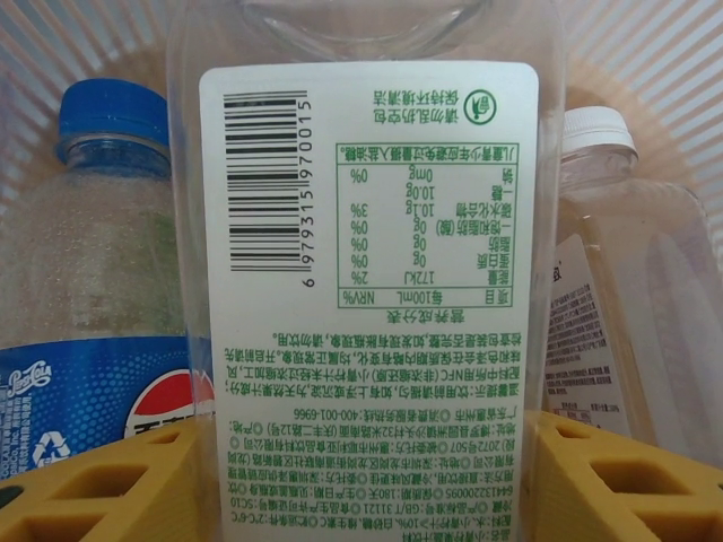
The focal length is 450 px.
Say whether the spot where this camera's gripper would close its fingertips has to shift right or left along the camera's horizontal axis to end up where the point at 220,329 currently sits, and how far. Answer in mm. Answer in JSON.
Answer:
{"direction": "left", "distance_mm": 24}

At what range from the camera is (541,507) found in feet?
0.243

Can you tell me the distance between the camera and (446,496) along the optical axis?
73 mm

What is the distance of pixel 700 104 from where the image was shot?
149 millimetres

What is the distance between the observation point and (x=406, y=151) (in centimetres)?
6.8

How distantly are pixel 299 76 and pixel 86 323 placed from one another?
9.8cm

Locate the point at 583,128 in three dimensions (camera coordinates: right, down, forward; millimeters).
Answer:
(75, -47, 145)

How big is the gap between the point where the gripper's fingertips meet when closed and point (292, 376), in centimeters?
3.1

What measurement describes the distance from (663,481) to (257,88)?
3.34 inches

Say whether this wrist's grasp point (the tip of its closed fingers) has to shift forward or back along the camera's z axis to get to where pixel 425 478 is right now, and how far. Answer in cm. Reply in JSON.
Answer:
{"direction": "back", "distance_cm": 2.0}

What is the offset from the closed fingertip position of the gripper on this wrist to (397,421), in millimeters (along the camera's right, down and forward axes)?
(5, -10, -21)

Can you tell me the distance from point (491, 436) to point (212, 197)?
5.9 cm

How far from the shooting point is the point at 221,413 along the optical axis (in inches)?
2.81

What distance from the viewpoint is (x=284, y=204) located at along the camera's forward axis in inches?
2.71

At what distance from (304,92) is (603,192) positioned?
4.61 inches

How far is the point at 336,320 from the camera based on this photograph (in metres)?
0.071

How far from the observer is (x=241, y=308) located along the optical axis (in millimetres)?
71

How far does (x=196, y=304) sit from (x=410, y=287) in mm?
34

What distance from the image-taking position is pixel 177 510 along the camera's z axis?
0.229 feet

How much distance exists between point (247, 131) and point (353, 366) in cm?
4.0

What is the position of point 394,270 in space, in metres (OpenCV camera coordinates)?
(0.006, 0.000, 0.070)

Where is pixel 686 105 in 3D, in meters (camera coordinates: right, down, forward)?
(0.114, -0.058, 0.153)
